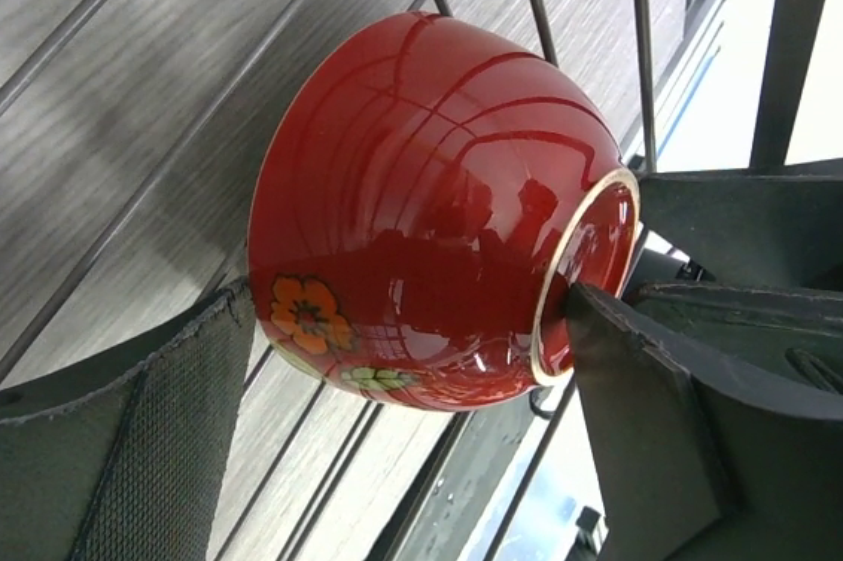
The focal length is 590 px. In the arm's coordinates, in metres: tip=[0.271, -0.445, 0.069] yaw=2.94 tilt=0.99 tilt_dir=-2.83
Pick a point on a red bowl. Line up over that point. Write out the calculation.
Red bowl: pixel (443, 185)
Where the gripper would land: (420, 293)
Error right in the image ≈ -0.011 m, after correcting for the viewing angle (in raw pixels, the point is right of the landing spot)
Error up in the image ≈ 0.037 m
Image right, in the arm's axes = (cos(yaw), sin(yaw)) = (cos(2.94), sin(2.94)) = (-0.980, 0.200)
Image up, in the arm's axes = (-sin(yaw), cos(yaw)) = (-0.200, -0.980)
Move = error right * image right + error up * image up = -0.011 * (-0.980, 0.200) + 0.037 * (-0.200, -0.980) = (0.003, -0.038) m
Target = tip + move = (0.271, -0.445) + (0.003, -0.038) = (0.274, -0.483) m
Length of the move = sqrt(0.003^2 + (-0.038)^2) = 0.038 m
Already lined up (within 0.02 m)? 0.038 >= 0.02, so no
